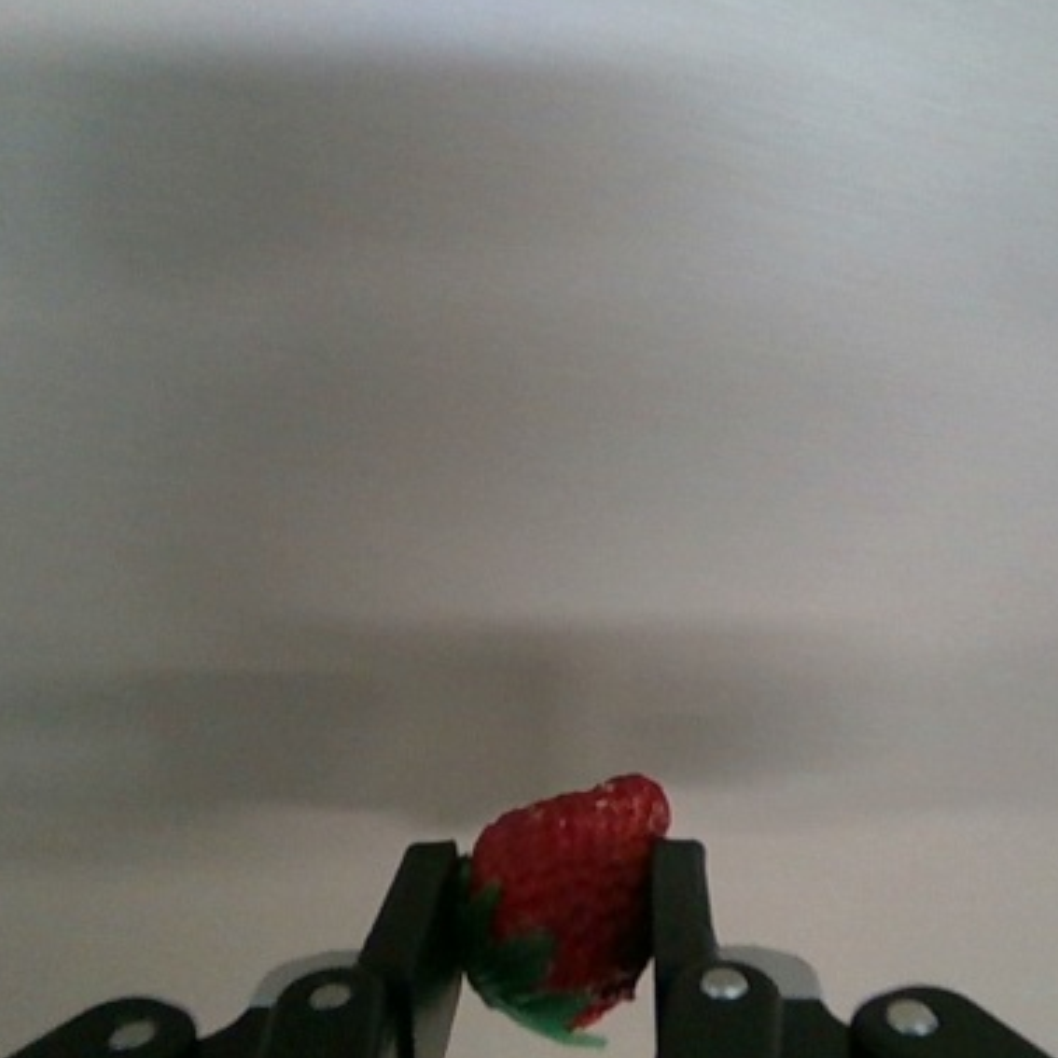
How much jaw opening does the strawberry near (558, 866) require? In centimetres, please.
about 2.5 centimetres
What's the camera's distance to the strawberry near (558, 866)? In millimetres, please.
about 140 millimetres
